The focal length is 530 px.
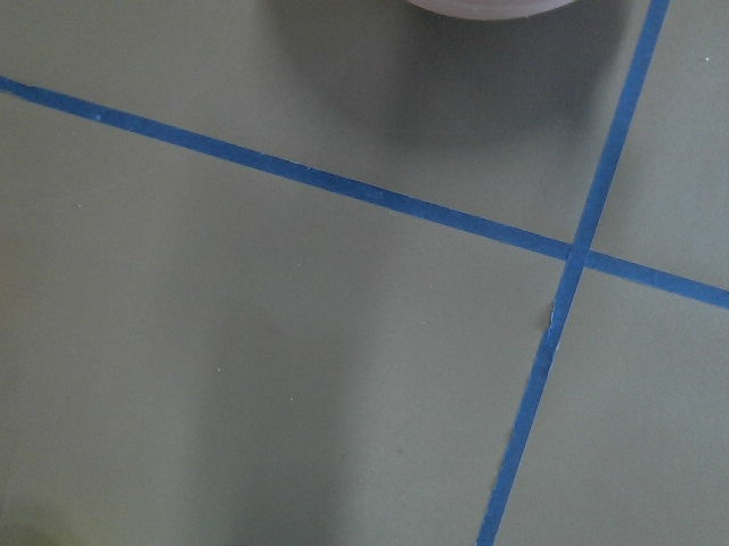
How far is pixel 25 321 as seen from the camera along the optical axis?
316 mm

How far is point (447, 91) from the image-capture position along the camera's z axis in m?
0.300

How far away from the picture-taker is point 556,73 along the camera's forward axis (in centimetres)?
29.8

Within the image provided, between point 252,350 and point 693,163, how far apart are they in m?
0.274

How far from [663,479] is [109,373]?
13.04 inches

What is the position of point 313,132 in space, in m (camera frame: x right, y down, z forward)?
(-0.030, -0.080, 0.304)

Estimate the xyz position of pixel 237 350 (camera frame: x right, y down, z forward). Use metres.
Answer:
(-0.076, 0.047, 0.311)

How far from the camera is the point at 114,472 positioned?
0.317 m

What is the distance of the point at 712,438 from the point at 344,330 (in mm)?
221

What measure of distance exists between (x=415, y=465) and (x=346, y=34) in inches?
9.98

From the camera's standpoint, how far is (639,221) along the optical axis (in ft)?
0.981

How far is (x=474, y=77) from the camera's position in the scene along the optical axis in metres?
0.299

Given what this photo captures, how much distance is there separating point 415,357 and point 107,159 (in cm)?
21.5

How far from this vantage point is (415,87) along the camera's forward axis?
0.301m

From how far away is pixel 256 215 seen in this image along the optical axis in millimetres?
308

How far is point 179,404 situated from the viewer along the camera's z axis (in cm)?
31.4

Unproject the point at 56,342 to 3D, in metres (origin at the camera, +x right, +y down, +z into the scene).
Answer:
(-0.186, 0.043, 0.316)

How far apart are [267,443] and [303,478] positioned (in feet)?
0.099
